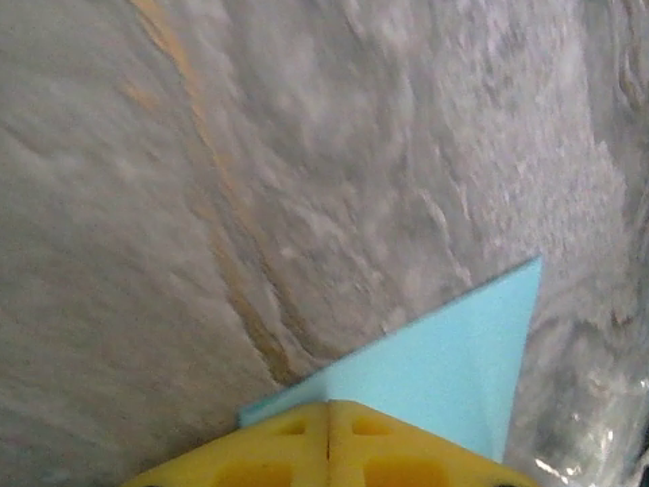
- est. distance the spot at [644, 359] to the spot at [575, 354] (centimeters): 12.4
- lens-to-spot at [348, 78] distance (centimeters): 7.5
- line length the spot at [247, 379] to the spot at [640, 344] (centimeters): 25.8
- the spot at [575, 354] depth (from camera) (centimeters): 19.4
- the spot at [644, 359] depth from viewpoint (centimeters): 28.5
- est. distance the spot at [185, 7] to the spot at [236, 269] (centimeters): 3.3
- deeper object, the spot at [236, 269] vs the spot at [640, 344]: spot at [640, 344]
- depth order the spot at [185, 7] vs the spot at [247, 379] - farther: spot at [247, 379]
